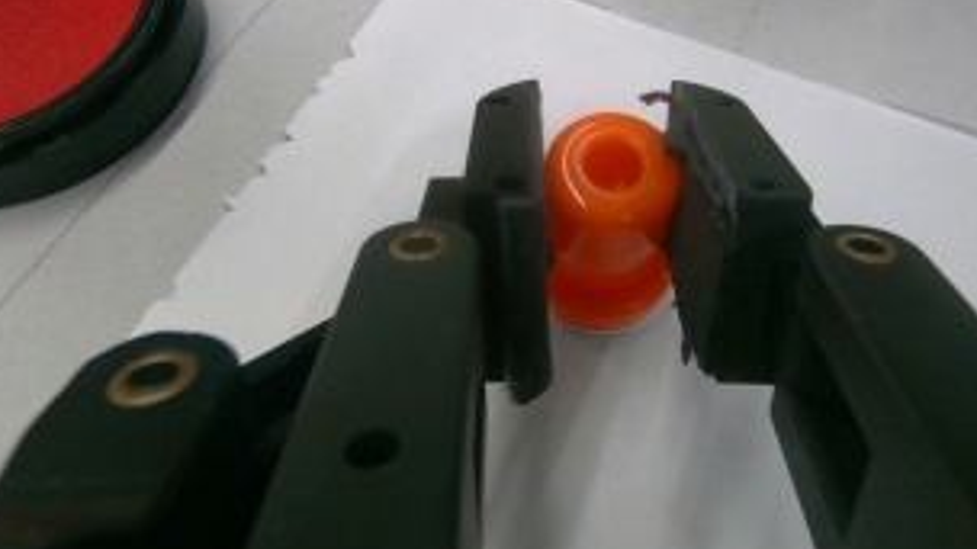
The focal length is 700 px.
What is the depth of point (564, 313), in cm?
10.3
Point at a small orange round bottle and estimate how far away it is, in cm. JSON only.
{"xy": [615, 171], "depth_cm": 10.1}
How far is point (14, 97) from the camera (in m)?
0.11
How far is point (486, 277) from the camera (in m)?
0.08
